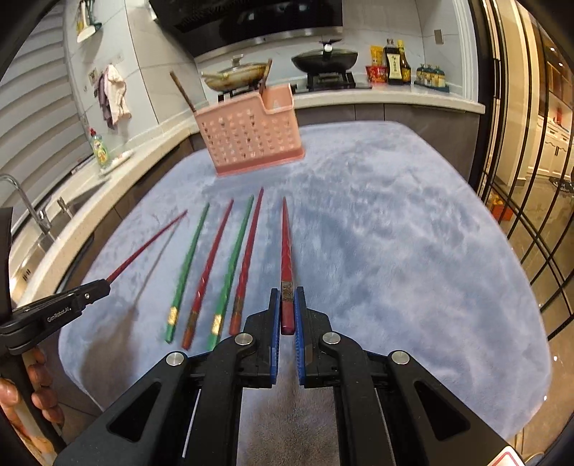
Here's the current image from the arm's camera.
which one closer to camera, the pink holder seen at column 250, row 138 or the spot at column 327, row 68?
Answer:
Looks like the pink holder seen at column 250, row 138.
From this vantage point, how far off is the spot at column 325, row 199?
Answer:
Around 29.2cm.
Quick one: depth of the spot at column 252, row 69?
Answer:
It's about 76.7cm away.
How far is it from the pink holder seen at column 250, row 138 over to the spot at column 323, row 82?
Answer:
Straight line: 77.2cm.
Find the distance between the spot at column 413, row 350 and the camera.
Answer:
Close to 13.5cm.
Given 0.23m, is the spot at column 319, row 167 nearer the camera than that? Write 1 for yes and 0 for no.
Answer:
0
